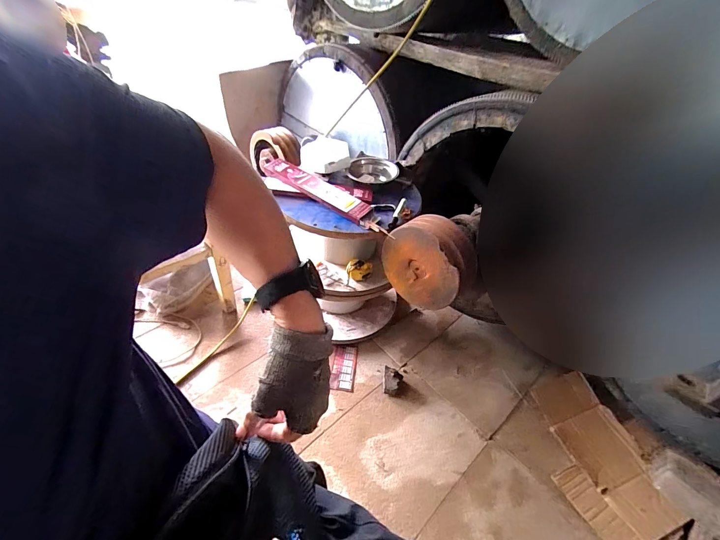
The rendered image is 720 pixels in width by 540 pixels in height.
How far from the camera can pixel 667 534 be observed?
0.72 meters

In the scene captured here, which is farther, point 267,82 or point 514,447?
point 267,82

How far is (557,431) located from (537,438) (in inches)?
2.37

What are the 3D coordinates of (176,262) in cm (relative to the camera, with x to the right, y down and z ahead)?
(-47.8, -2.0, 86.5)

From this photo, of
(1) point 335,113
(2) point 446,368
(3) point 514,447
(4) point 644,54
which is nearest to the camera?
(4) point 644,54

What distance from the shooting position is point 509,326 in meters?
1.13

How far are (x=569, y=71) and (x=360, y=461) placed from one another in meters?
1.03

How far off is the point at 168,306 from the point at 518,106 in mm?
1151

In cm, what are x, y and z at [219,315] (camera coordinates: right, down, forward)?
(-46.8, 15.3, 110.6)

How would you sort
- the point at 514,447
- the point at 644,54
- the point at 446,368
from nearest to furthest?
the point at 644,54, the point at 514,447, the point at 446,368

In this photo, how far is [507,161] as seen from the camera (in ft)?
3.05

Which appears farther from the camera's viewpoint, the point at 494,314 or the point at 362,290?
the point at 494,314

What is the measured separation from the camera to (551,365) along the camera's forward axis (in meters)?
1.02

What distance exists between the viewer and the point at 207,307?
110.9cm

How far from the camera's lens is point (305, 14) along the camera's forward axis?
1327mm

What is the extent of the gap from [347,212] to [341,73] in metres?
0.60

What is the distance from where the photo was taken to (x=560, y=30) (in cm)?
72.0

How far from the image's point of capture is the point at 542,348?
106.6 cm

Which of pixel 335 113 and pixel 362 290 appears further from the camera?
pixel 335 113

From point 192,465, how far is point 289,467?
131 millimetres

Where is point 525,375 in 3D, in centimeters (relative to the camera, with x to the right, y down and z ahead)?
(50.4, 32.0, 101.3)

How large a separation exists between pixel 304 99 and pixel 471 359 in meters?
1.14

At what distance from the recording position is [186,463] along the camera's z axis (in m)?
0.28
